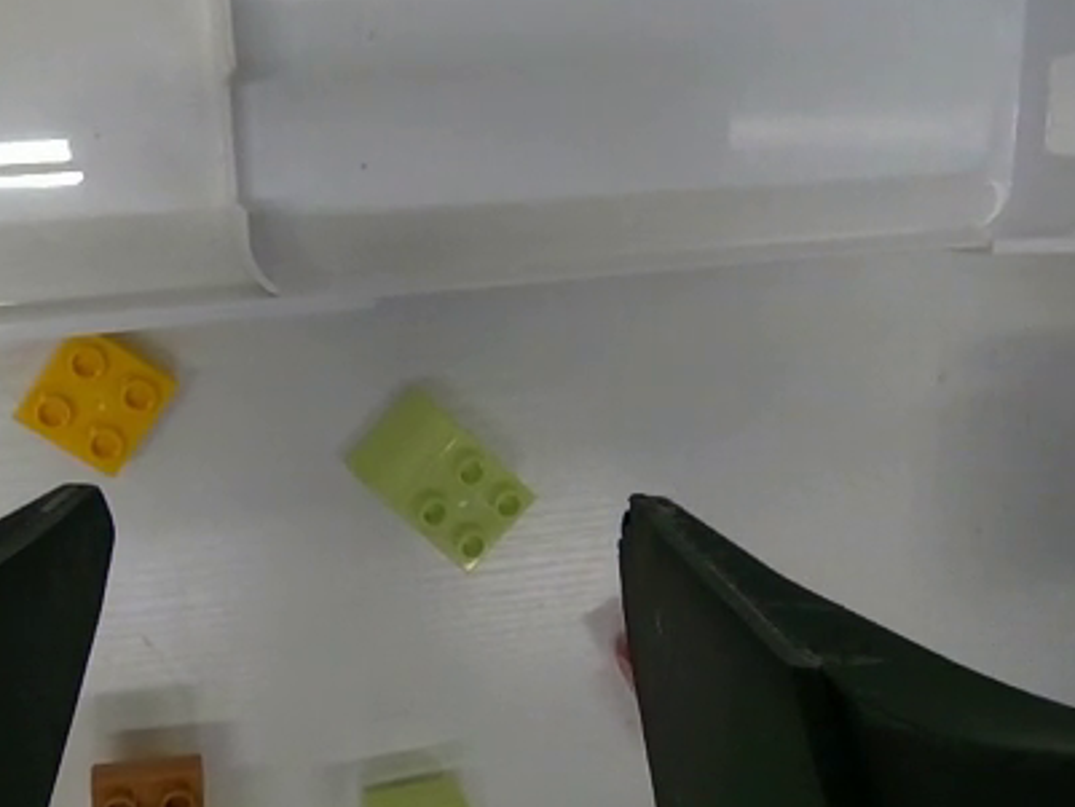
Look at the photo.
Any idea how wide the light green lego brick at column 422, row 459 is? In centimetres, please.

3.1 centimetres.

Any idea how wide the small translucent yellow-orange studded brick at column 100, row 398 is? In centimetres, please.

3.2 centimetres.

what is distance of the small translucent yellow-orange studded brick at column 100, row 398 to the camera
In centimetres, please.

28.0 centimetres.

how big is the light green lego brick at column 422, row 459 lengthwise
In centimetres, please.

4.9 centimetres.

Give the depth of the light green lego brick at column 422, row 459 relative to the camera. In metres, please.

0.308 metres.

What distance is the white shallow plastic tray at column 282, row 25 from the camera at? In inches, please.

11.2 inches.

